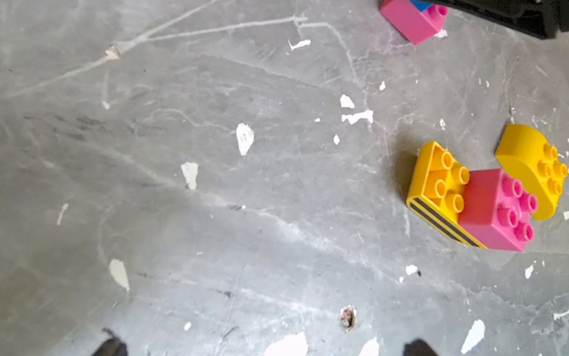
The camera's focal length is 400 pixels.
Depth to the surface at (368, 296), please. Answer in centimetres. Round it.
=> 21
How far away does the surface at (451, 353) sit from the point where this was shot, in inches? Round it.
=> 10
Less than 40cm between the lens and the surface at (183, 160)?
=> Yes
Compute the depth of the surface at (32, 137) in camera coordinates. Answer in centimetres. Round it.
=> 13
